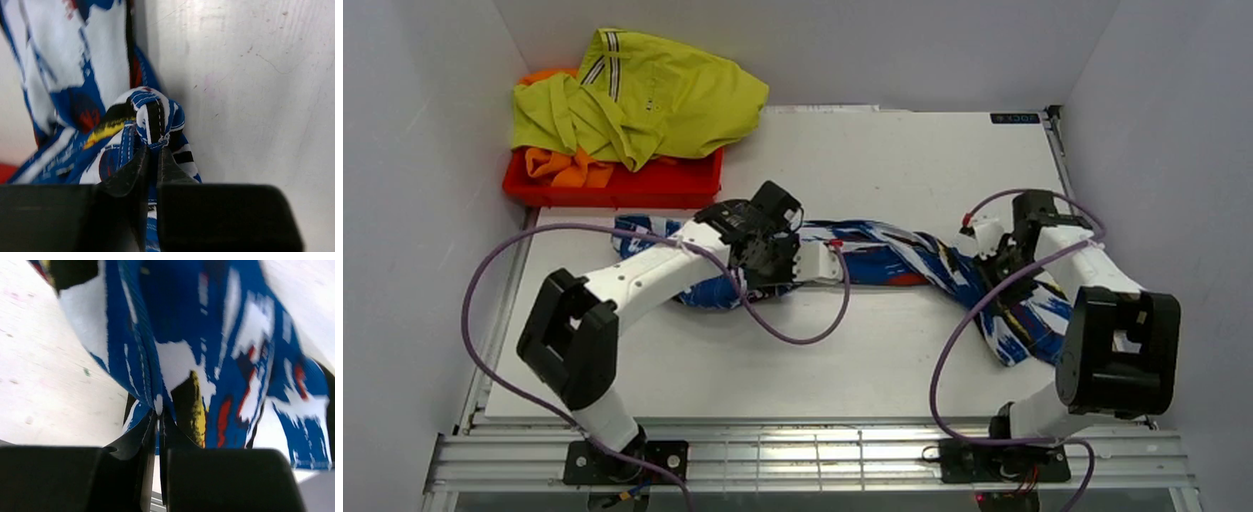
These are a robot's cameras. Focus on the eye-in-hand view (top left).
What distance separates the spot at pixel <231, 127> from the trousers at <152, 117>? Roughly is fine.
approx. 12 centimeters
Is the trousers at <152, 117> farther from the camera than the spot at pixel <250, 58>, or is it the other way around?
the spot at pixel <250, 58>
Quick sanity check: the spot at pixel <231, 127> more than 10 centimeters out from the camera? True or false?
true
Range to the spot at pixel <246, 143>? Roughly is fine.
approx. 22 centimeters
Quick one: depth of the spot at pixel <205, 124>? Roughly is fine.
approx. 22 centimeters
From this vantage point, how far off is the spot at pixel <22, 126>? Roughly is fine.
approx. 29 centimeters
